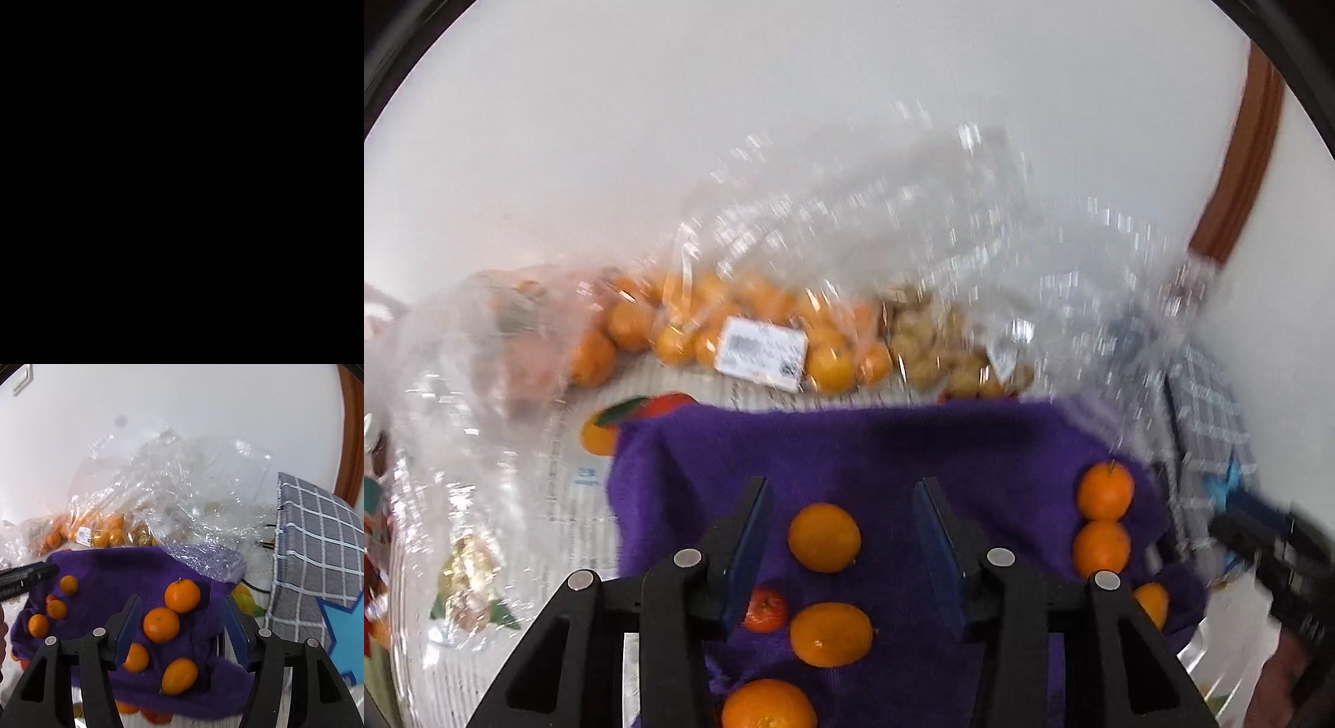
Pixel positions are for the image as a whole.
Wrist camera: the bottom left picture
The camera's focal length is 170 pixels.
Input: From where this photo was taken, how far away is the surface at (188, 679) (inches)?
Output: 5.0 inches
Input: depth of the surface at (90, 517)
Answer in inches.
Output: 13.5 inches
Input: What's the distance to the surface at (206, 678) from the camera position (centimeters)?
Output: 13.9 centimeters
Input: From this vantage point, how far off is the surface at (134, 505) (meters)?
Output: 0.318 meters
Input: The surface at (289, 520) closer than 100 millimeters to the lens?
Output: no
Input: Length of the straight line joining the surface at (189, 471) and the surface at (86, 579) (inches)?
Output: 10.0 inches
